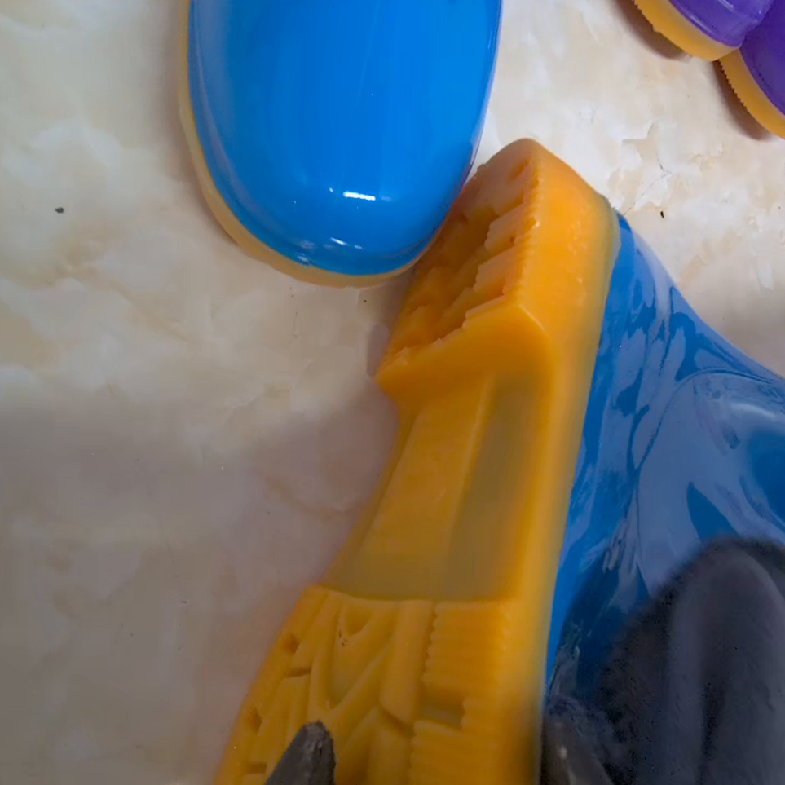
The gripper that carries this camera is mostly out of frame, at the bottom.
the orange-yellow sole at (x=406, y=657) in-plane gripper correction = 0.003 metres to the left / 0.015 metres up
the orange-yellow sole at (x=406, y=657) along-axis offset from fingertips = 0.007 metres
